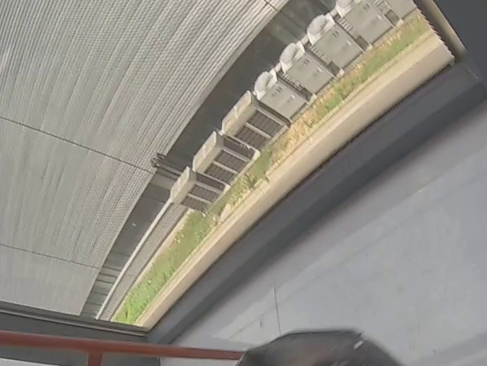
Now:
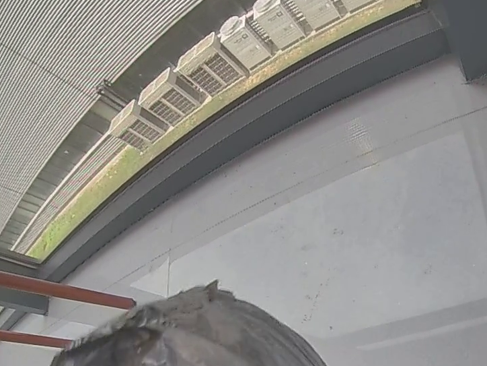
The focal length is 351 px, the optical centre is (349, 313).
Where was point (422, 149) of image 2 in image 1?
[483, 189]
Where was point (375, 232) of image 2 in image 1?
[458, 266]
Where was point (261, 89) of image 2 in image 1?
[329, 159]
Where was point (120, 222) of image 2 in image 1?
[224, 286]
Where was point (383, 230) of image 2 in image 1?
[463, 264]
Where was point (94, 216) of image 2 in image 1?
[197, 283]
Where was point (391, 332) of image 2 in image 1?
[485, 347]
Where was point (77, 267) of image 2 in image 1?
[185, 330]
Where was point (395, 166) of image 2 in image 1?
[463, 207]
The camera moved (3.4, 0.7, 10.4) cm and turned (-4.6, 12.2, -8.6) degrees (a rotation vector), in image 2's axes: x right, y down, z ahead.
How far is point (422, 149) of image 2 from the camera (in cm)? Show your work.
In image 1: (483, 189)
Lens distortion: too large to triangulate
Depth by eye ≈ 46.2 cm
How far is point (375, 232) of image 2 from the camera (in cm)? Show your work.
In image 1: (458, 266)
Lens distortion: small
With the camera's turn undone = (458, 266) rotated by (4.6, -12.2, 8.6) degrees = (389, 251)
Shift in y = 251 − 232 = 19 px
Pixels from centre = 251 − 313 = -62 px
Depth = (focal length × move down − pixels from centre × move ahead) ÷ shift = (351 × 0.7 − (-62) × 10.4) ÷ 19 = (245.7 − (-644.8)) ÷ 19 = 890.5 ÷ 19 = 46.9 cm
